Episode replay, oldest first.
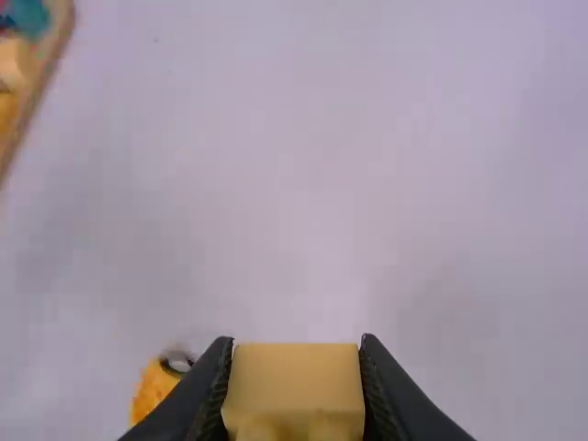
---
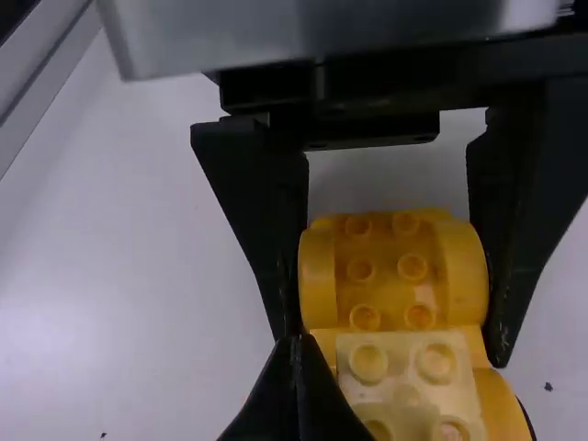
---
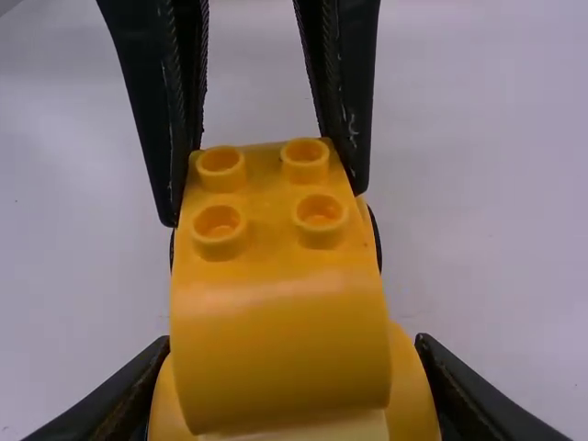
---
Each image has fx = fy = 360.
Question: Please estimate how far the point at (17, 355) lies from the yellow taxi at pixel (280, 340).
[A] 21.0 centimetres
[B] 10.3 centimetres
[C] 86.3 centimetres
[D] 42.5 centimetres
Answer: [B] 10.3 centimetres

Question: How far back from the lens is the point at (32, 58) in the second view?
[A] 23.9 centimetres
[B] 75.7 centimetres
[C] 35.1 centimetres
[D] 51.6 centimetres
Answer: [A] 23.9 centimetres

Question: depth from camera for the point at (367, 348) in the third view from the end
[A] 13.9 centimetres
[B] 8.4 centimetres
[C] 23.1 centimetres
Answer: [B] 8.4 centimetres

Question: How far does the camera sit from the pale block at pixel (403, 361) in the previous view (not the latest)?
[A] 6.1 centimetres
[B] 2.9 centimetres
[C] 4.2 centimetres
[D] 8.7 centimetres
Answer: [D] 8.7 centimetres

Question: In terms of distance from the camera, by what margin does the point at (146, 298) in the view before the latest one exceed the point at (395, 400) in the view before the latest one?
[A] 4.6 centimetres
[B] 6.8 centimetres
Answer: [B] 6.8 centimetres

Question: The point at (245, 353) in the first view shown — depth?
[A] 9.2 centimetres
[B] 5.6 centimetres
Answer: [A] 9.2 centimetres

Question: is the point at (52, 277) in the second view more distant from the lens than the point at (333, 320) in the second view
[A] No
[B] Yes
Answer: [B] Yes

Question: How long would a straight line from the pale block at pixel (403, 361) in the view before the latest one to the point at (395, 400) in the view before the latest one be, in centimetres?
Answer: 0.9 centimetres.

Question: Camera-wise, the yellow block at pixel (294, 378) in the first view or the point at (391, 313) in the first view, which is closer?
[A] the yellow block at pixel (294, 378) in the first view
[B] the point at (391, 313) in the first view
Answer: [A] the yellow block at pixel (294, 378) in the first view

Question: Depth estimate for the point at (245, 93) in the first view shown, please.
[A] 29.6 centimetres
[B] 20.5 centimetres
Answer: [A] 29.6 centimetres

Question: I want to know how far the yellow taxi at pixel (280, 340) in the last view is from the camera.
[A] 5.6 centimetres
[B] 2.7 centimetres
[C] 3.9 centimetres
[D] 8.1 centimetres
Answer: [A] 5.6 centimetres

